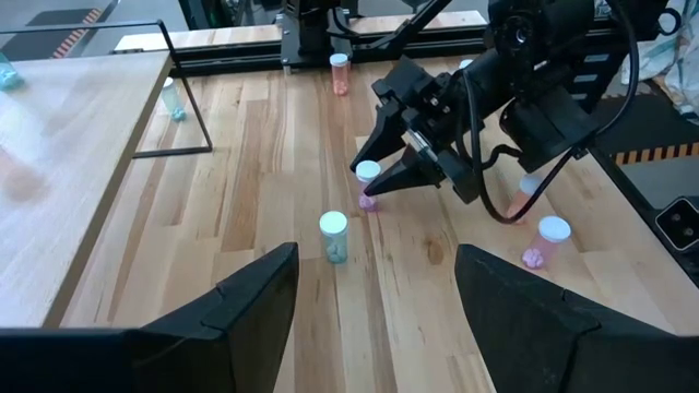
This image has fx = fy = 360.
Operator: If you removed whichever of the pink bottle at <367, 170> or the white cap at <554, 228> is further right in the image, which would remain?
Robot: the pink bottle
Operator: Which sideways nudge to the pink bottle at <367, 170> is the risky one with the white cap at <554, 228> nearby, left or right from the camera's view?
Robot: right
